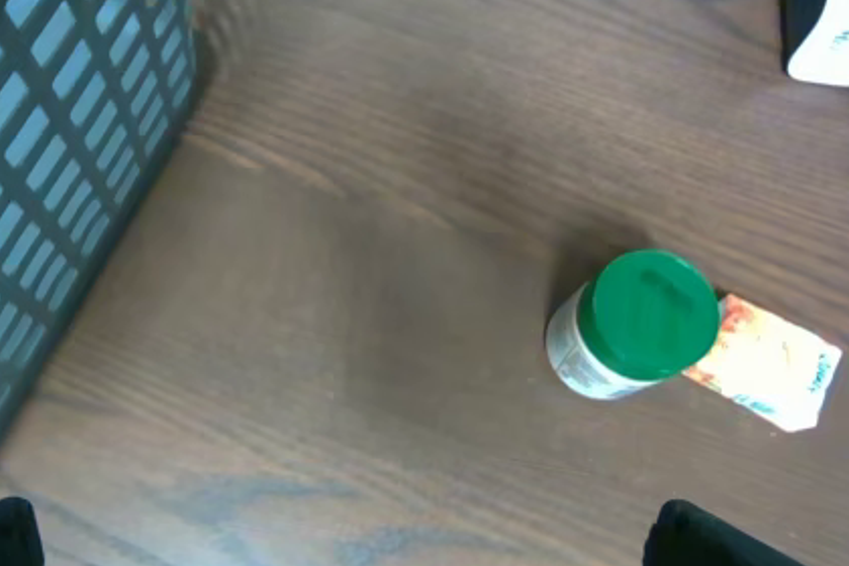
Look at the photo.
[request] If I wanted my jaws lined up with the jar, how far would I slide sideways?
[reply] 0.148 metres right
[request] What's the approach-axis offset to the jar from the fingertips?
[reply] Around 0.221 metres
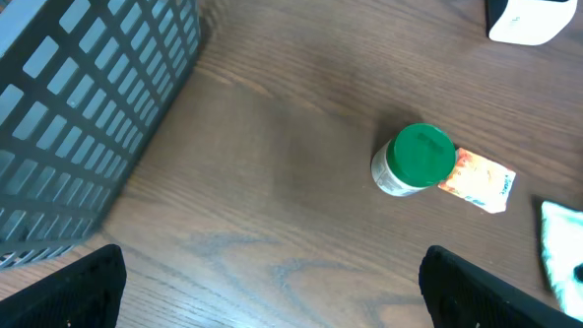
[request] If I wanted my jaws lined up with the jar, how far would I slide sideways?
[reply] 0.148 metres right
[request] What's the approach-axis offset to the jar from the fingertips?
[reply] Around 0.222 metres
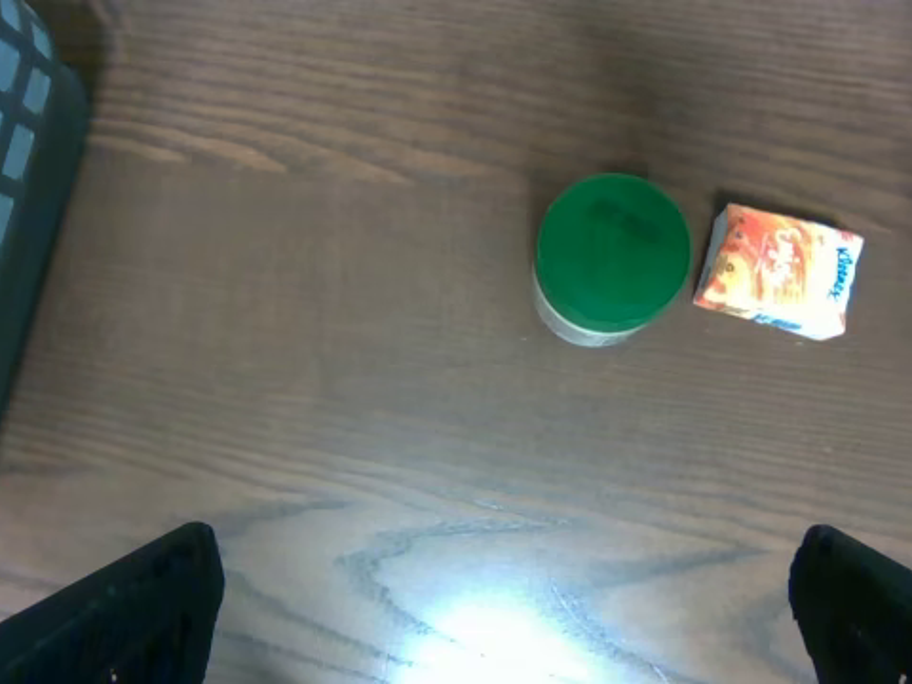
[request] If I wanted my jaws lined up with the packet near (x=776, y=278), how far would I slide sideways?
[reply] 0.138 metres right
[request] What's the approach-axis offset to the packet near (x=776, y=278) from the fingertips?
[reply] Around 0.221 metres
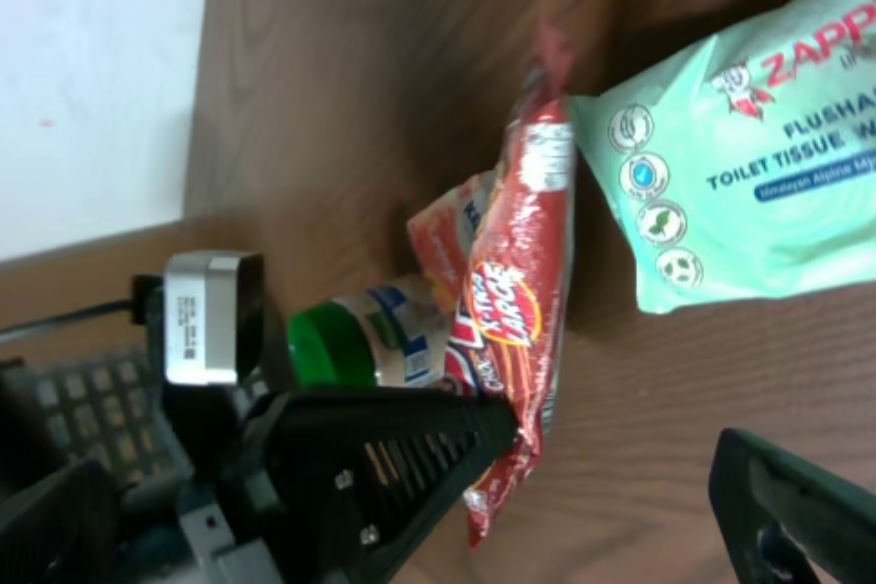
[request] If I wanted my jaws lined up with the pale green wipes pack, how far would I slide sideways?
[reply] 0.094 metres right
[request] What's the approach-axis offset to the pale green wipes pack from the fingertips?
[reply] Around 0.072 metres
